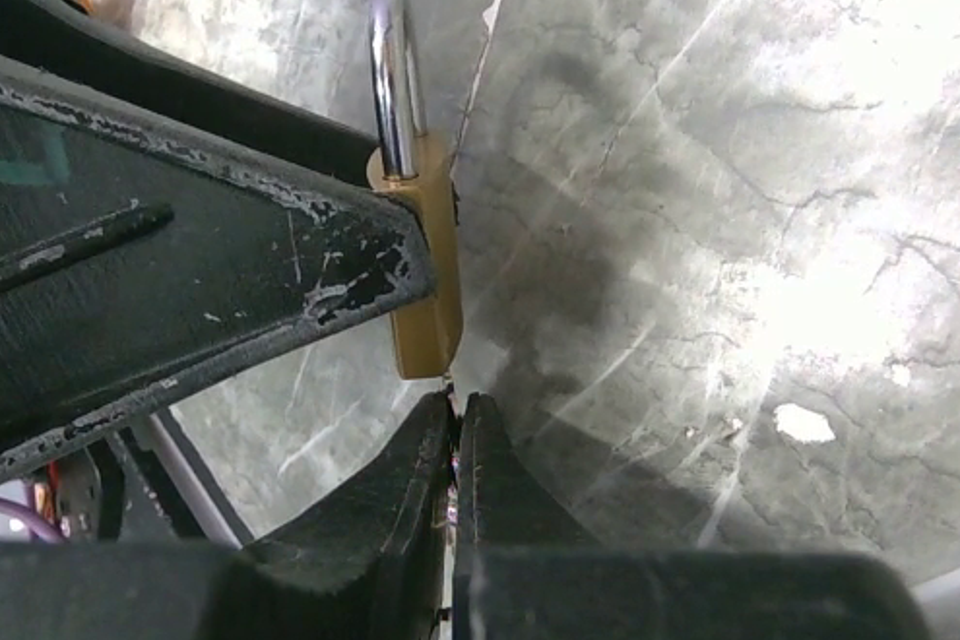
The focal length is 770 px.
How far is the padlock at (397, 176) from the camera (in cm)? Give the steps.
True size ≈ 1.1 cm
Opposite edges: (370, 180), (449, 171)
Size in pixels = √((449 - 370)² + (180 - 171)²) = 80 px
Depth = focal length · true size / size in pixels = 770 · 1.1 / 80 = 10.6 cm
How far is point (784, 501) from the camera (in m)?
0.109
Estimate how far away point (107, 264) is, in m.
0.102
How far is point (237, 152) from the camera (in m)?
0.099
